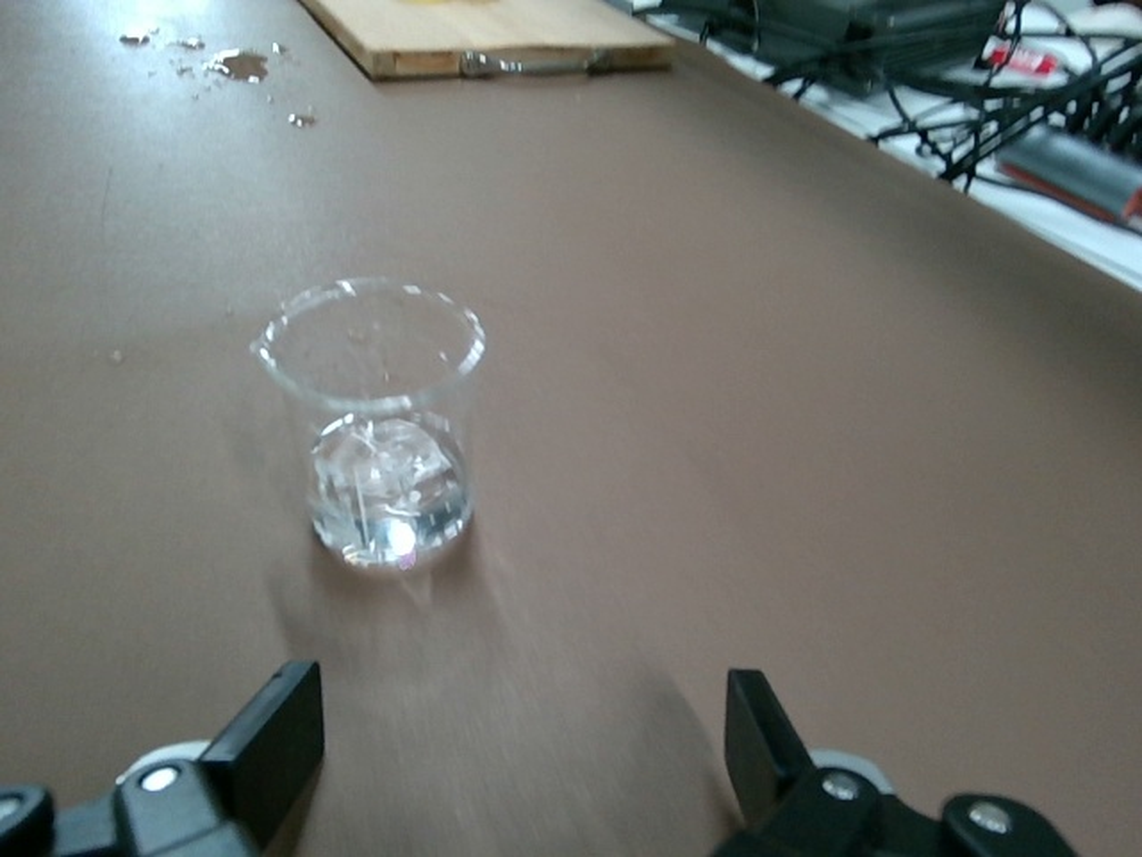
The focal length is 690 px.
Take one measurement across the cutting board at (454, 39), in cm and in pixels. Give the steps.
Real size ≈ 24.7 cm
Edge pixels: (336, 39), (671, 39)
Apparent size = 671 − 336 = 335 px
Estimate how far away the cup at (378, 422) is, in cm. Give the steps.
Real size ≈ 5.9 cm
Edge pixels: (300, 450), (473, 389)
Apparent size = √((473 − 300)² + (450 − 389)²) = 183 px
Depth = focal length × real size / apparent size = 690 × 5.9 / 183 = 22.2 cm
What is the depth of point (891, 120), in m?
0.512
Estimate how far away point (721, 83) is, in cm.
52.3
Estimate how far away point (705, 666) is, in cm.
17.0
